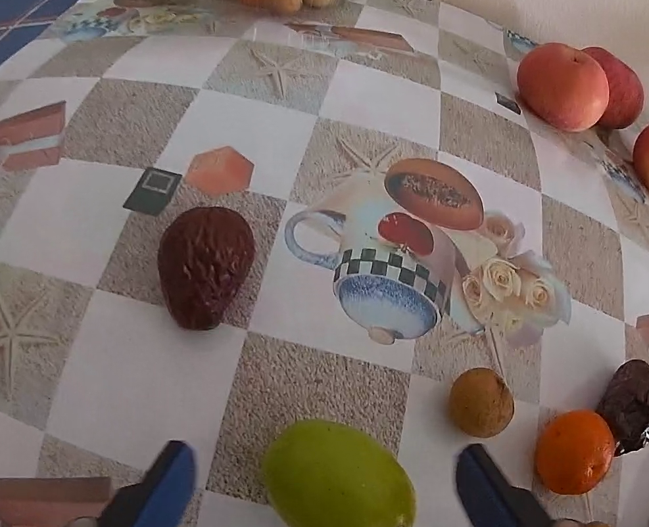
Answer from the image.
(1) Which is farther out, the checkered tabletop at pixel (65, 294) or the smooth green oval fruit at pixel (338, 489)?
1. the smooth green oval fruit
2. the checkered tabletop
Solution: 2.
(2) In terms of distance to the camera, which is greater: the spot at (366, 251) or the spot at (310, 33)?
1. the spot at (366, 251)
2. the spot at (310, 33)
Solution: 2.
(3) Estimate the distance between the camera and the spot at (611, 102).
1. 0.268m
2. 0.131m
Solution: 1.
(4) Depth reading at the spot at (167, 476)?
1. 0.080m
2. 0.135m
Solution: 1.
